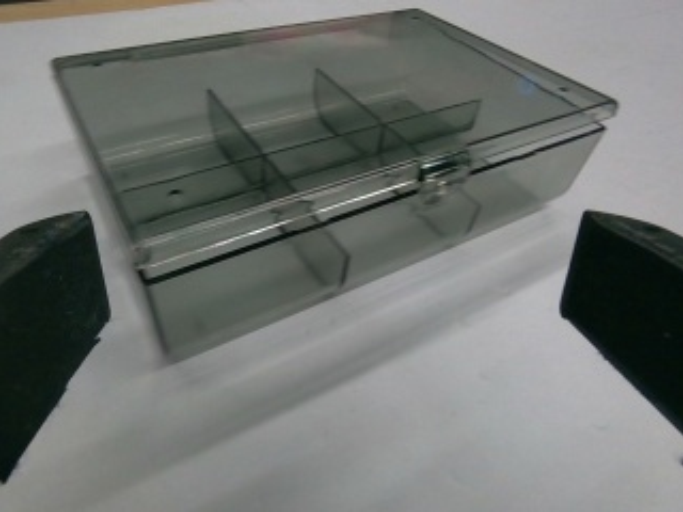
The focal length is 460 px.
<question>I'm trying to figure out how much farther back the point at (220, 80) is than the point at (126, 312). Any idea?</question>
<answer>My estimate is 5.6 cm.</answer>
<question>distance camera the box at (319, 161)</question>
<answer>Its depth is about 22.1 cm.</answer>
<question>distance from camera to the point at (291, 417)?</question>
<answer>Depth: 13.8 cm.</answer>
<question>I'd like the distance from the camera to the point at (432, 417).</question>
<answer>Roughly 14.4 cm from the viewpoint.</answer>
